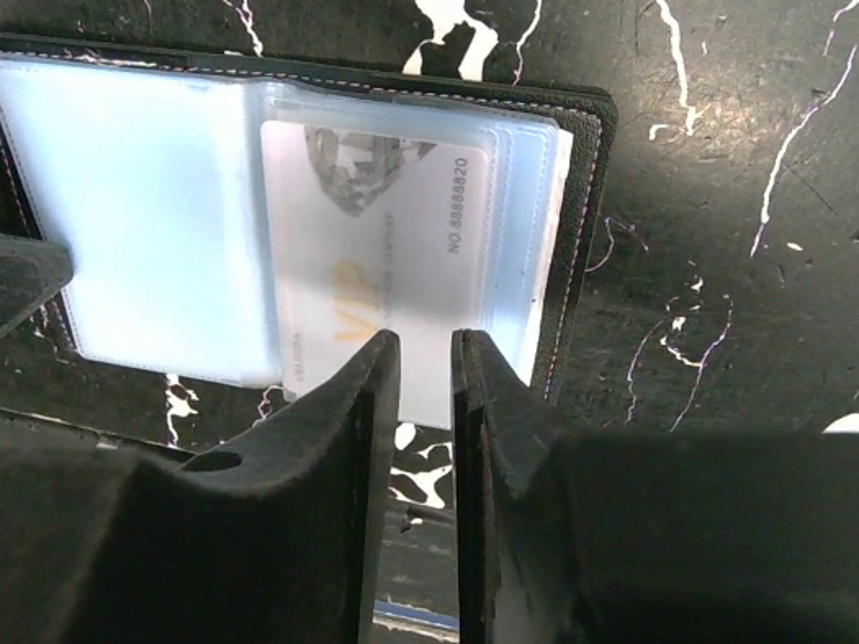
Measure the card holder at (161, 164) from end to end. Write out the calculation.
True size: about 15.6 cm
Opposite edges: (9, 196), (585, 258)
Apparent size = sqrt((585 - 9)^2 + (258 - 196)^2) = 579 px
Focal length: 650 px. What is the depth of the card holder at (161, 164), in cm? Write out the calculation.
Depth = focal length * true size / apparent size = 650 * 15.6 / 579 = 17.5 cm
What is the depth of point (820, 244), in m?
0.164
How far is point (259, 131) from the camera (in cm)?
15.4
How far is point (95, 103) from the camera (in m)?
0.154
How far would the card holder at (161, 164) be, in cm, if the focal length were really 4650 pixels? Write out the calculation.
Depth = focal length * true size / apparent size = 4650 * 15.6 / 579 = 125.3 cm
